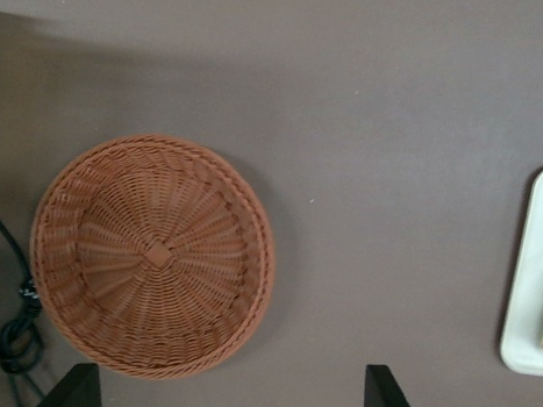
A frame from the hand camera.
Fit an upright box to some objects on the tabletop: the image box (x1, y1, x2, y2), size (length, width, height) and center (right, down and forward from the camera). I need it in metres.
brown wicker basket: [31, 135, 274, 379]; [0.282, 0.282, 0.059]; [-0.140, 0.066, 0.552] m

